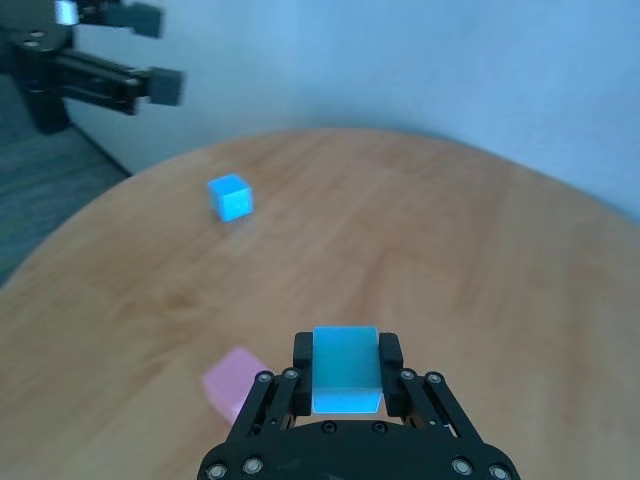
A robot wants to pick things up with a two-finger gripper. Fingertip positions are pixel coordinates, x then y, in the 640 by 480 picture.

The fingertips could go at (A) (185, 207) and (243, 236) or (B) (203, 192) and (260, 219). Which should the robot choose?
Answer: B

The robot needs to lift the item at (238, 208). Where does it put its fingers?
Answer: [[205, 214], [253, 196]]

